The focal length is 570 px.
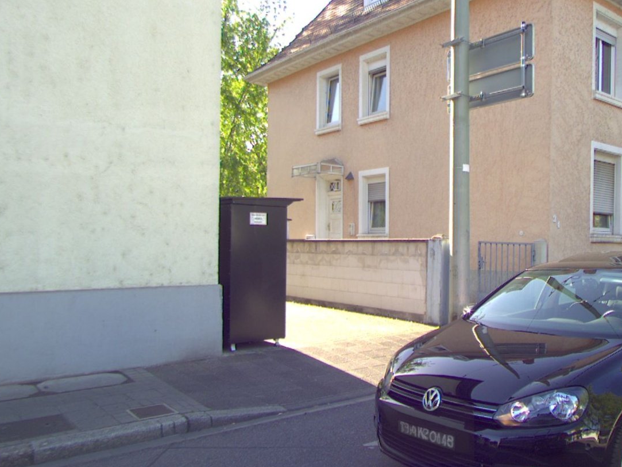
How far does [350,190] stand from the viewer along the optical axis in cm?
1734

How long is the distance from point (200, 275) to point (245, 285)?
2.10 feet

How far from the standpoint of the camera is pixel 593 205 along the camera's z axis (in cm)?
1269

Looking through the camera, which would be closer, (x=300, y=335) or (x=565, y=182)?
(x=300, y=335)

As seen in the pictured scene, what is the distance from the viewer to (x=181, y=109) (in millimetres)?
7099

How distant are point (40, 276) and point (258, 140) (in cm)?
2522

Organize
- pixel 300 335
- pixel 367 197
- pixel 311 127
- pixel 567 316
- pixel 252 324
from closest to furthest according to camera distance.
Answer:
pixel 567 316
pixel 252 324
pixel 300 335
pixel 367 197
pixel 311 127

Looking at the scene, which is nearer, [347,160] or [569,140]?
[569,140]

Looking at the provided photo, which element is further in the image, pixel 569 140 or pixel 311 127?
pixel 311 127

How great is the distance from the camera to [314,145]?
62.0 ft

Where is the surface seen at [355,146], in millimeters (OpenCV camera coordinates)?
(1332, -2510, 17089)

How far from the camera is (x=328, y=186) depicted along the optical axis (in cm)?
1869

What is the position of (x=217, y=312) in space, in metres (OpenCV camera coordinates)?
(-1.16, 0.95, 7.28)

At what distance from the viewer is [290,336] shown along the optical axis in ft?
27.8

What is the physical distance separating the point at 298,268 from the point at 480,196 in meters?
4.60

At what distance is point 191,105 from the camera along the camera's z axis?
7.20 metres

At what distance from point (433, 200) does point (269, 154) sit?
8.40 metres

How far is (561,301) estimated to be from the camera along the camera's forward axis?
5.15 metres

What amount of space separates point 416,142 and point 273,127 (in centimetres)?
740

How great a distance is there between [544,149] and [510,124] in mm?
1095

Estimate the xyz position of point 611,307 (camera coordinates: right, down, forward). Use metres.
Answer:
(3.04, 0.72, 5.51)

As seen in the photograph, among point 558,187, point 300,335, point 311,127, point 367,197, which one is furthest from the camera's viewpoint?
point 311,127

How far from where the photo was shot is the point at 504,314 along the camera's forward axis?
4592 millimetres
